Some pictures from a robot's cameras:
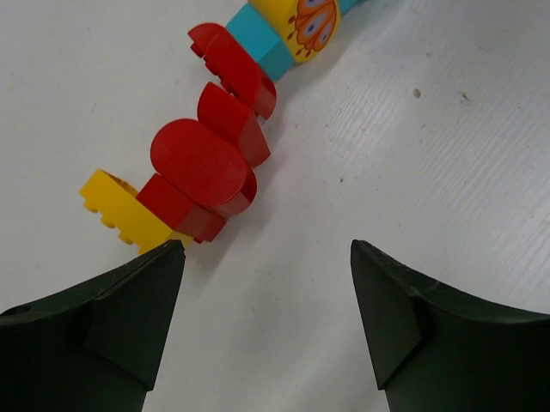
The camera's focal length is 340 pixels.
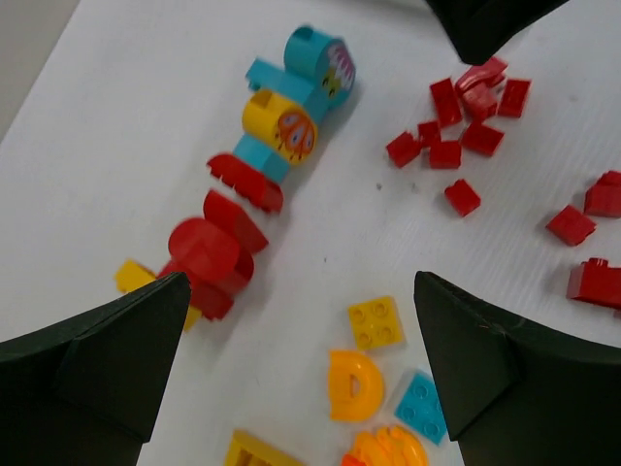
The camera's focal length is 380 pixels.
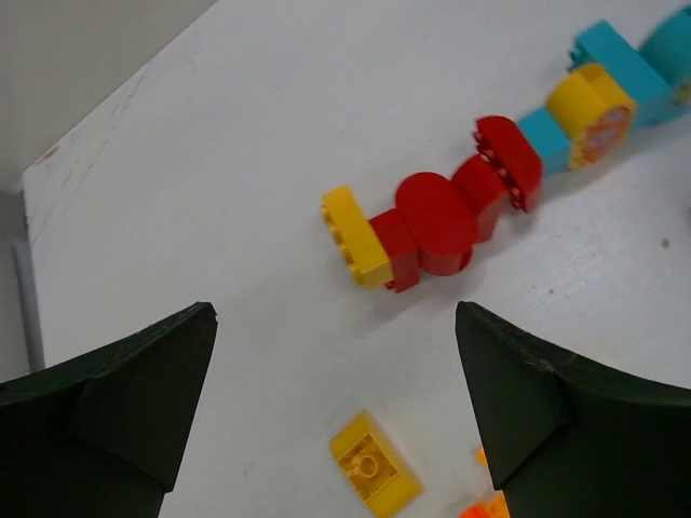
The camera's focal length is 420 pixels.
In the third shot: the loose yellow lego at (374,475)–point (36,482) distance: 23 cm.
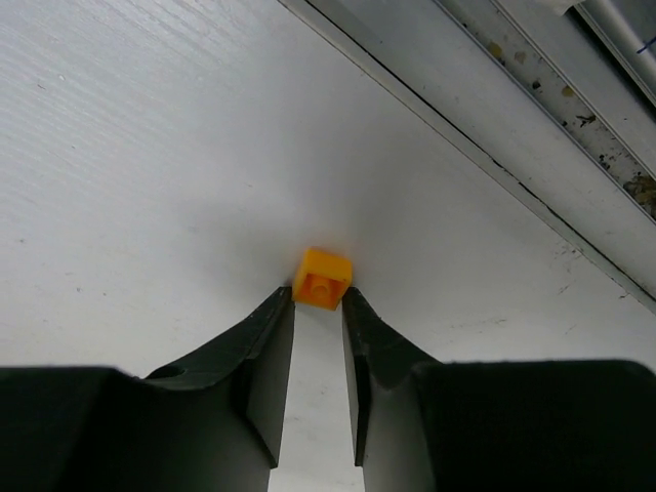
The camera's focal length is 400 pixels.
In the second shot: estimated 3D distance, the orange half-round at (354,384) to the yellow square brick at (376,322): 5 cm.
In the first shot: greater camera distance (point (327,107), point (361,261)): Point (327,107).
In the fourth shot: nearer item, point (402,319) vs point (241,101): Point (241,101).
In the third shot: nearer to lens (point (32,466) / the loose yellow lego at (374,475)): Point (32,466).
